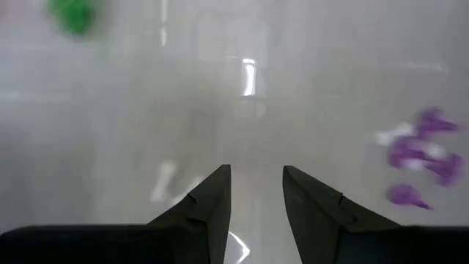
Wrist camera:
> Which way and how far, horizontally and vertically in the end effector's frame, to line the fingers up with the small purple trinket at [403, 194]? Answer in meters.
Right 0.108 meters and down 0.042 meters
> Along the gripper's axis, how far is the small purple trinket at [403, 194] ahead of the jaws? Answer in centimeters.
Approximately 4.6 centimeters
